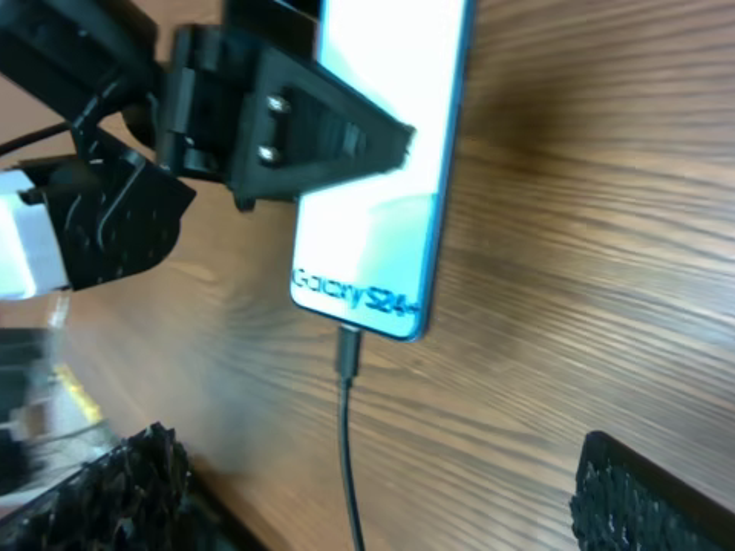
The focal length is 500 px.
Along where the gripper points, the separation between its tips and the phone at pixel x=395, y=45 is 5.4 in.
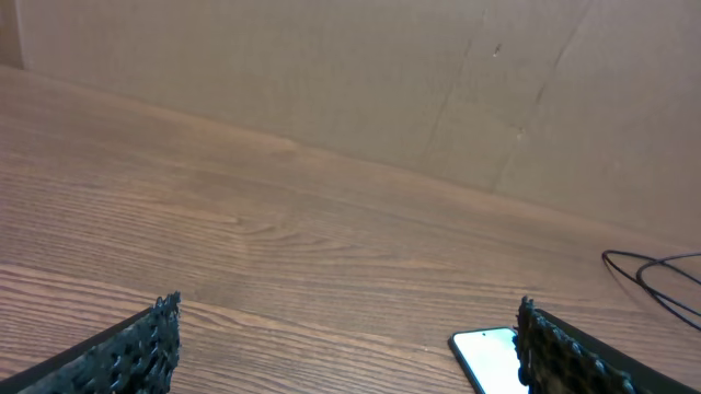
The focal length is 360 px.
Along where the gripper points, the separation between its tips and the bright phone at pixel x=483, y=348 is 6.1 in.
